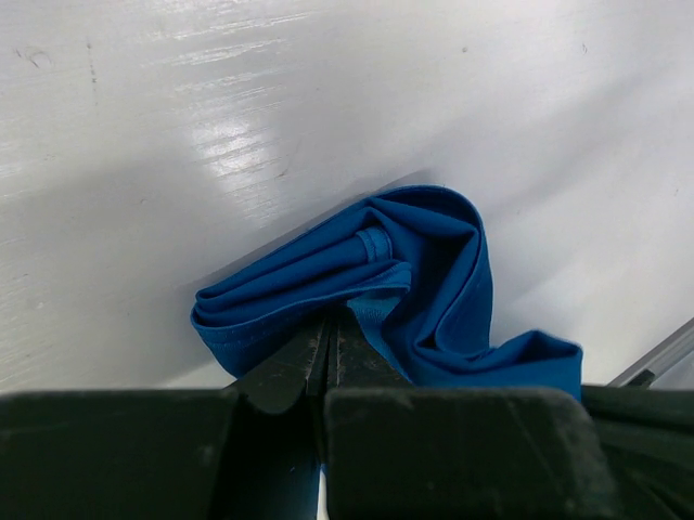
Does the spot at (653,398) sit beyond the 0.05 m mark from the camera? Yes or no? Yes.
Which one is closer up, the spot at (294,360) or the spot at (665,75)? The spot at (294,360).
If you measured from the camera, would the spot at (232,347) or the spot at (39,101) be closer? The spot at (39,101).
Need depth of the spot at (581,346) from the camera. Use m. 0.329 m.
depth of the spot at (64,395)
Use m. 0.034 m.
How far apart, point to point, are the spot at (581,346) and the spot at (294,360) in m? 0.308 m.
